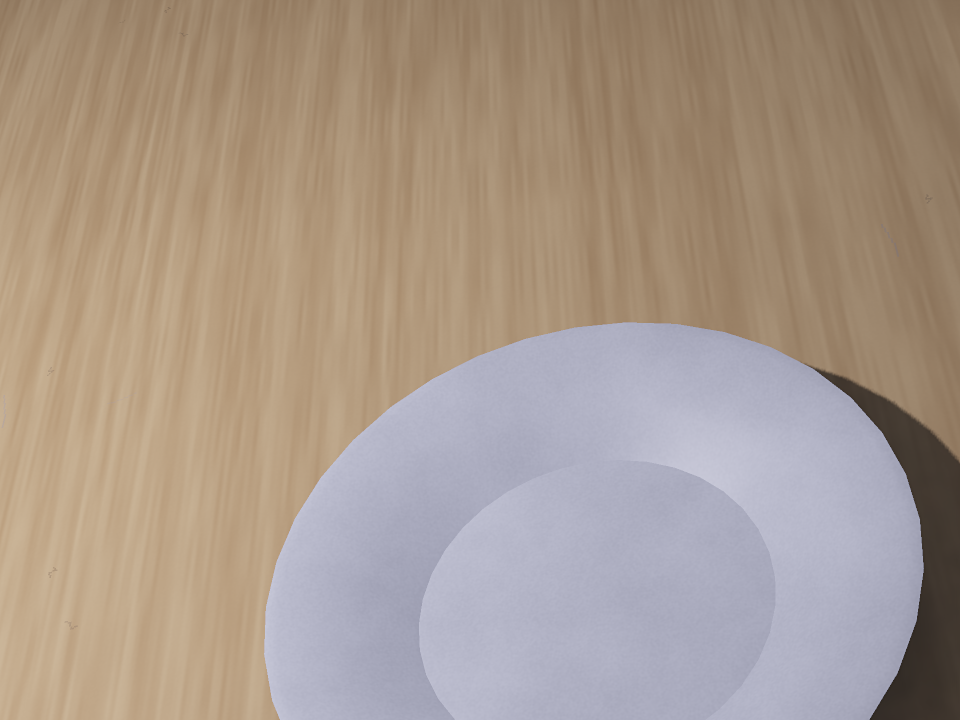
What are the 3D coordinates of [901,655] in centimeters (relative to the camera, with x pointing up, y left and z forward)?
(-5.9, -8.4, 33.8)

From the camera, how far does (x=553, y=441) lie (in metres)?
0.414

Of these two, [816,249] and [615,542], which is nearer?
[615,542]

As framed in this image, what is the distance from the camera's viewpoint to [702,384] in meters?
0.406

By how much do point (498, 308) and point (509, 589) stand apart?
0.097m

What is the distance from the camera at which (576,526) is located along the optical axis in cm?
39.9

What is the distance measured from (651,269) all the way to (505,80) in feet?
0.344

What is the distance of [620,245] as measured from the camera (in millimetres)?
466

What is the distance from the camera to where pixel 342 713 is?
36.8cm

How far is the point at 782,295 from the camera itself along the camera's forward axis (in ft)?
1.437

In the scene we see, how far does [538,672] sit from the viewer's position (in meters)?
0.374

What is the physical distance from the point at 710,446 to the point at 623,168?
0.117m

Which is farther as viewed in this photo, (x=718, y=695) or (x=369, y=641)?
(x=369, y=641)

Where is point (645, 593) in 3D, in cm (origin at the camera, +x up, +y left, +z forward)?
(-5.2, -3.7, 38.1)

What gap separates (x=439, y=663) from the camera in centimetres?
38.2

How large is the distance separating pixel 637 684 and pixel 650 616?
0.017 metres

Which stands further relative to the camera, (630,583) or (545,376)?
(545,376)
